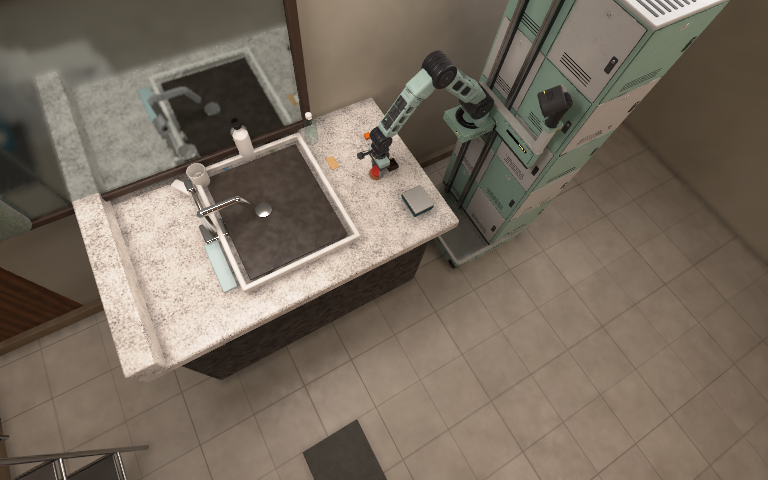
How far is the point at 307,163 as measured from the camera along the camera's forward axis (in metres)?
1.86

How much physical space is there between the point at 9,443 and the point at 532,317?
116.91 inches

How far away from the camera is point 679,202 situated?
301.6 centimetres

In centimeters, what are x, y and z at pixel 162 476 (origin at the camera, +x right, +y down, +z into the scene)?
(-113.3, 121.0, 203.6)

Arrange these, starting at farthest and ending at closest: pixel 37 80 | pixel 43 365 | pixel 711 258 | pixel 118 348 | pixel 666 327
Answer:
pixel 711 258 > pixel 666 327 > pixel 43 365 > pixel 118 348 > pixel 37 80

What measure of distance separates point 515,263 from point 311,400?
5.135 ft

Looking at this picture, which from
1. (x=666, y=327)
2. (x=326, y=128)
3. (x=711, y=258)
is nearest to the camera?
(x=326, y=128)

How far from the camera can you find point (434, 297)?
2551 mm

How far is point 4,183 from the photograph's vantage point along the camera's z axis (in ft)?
4.47

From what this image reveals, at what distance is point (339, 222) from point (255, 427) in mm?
1282

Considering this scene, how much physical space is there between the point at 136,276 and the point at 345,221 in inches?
33.72

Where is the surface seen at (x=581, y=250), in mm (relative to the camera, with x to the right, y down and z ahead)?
(1378, 73, 2777)

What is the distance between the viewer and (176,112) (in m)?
1.48

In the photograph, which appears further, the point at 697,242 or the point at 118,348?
the point at 697,242

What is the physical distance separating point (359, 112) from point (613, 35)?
3.728ft

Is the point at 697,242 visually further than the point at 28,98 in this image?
Yes

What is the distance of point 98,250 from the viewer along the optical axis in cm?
149.3

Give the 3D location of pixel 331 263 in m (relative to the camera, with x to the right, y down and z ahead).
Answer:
(-0.219, 0.098, 1.658)

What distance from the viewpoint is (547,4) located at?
1.42 m

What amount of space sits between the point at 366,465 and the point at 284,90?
6.239 ft

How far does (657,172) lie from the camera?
3.12 metres

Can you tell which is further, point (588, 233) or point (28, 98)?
point (588, 233)

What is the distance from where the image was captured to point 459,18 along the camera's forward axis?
6.283ft
